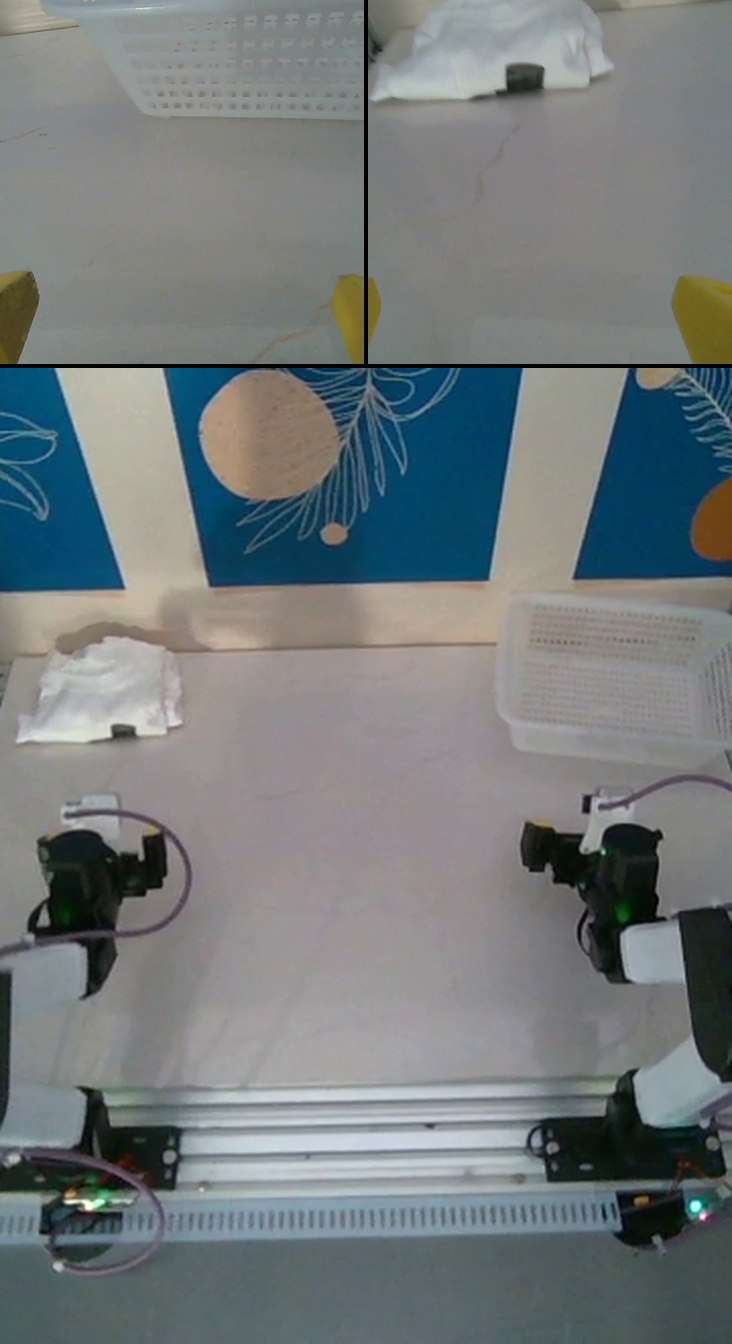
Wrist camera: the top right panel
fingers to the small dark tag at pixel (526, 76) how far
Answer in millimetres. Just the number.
231
